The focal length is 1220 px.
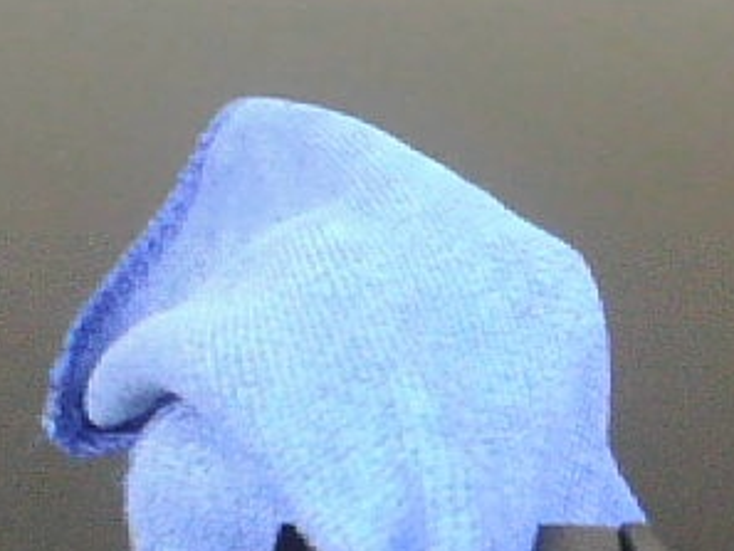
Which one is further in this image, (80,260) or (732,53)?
(732,53)

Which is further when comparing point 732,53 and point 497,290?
point 732,53

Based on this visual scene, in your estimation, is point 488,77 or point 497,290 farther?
point 488,77

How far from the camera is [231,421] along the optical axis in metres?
0.127

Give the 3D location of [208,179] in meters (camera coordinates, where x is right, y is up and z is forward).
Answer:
(-0.026, 0.016, 0.207)

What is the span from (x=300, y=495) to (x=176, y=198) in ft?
0.355

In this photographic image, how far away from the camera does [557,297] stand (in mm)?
144

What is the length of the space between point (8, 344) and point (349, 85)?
18.0cm

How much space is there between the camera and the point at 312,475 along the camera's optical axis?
114mm

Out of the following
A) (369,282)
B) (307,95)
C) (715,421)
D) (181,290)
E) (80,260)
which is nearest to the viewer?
(369,282)

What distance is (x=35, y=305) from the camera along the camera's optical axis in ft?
1.392

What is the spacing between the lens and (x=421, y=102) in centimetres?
50.5

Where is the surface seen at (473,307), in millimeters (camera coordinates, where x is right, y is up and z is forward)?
(12, -4, 138)

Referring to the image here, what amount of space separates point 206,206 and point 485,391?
90 mm

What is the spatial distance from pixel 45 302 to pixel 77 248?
1.03 inches

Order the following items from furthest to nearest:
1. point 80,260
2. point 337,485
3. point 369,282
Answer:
point 80,260 > point 369,282 > point 337,485

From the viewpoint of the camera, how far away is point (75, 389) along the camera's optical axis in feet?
0.661

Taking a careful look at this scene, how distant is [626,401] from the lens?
1.313 ft

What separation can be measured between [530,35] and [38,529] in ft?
0.984

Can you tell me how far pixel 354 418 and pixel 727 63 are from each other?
0.452 meters

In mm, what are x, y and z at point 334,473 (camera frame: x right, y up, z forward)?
(-3, -18, 113)

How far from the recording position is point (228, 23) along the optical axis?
1.765 feet

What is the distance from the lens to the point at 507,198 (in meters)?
0.467
